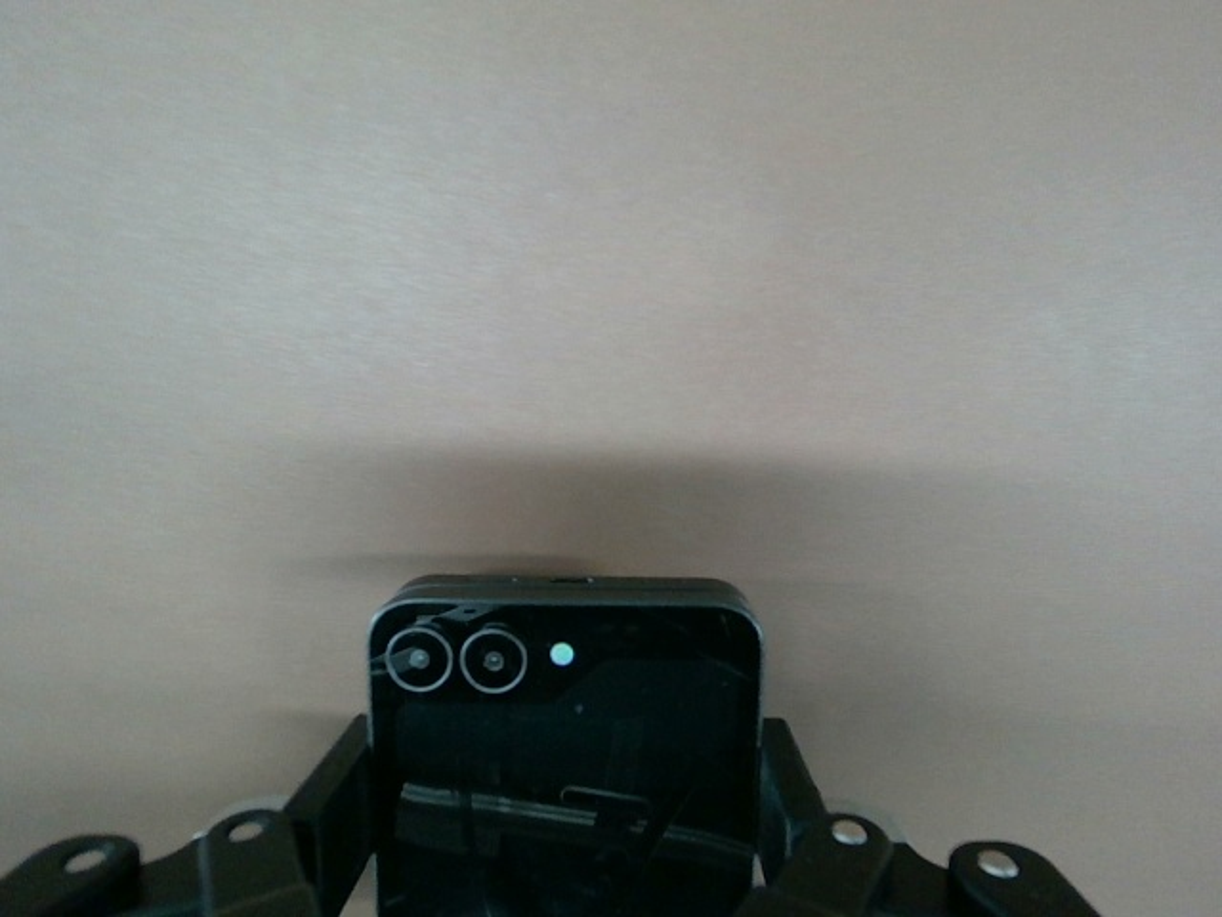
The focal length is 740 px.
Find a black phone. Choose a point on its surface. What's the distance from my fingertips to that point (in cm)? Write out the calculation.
Where the fingertips would meet: at (570, 746), depth ~ 16.4 cm
Black phone: at (566, 725), depth ~ 13.0 cm
Ahead = object depth - fingertip depth = 13.0 - 16.4 = -3.4 cm
Right of the fingertips ~ 0.1 cm
Down from the fingertips ~ -1.7 cm
Distance = sqrt(ahead**2 + right**2 + down**2) = sqrt((-3.4)**2 + 0.1**2 + (-1.7)**2) = 3.8 cm
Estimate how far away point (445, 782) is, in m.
0.131
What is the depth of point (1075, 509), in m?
0.185
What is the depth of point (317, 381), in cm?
16.6
